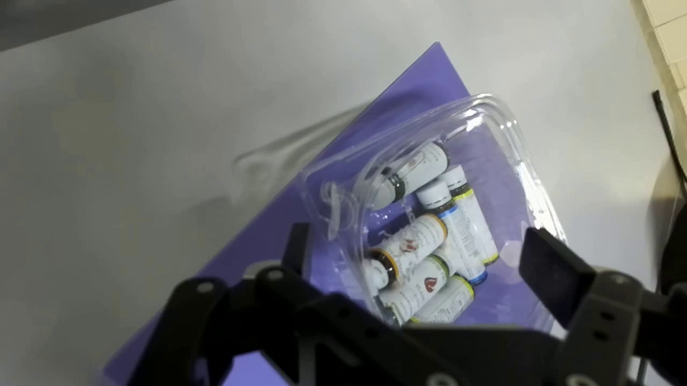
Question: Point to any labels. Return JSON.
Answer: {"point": [466, 247]}

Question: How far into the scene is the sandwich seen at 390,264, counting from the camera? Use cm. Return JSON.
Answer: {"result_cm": null}

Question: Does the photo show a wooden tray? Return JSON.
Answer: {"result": false}

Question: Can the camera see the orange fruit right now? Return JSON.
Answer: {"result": false}

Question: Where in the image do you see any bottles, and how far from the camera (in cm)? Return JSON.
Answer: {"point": [414, 243], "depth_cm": 24.5}

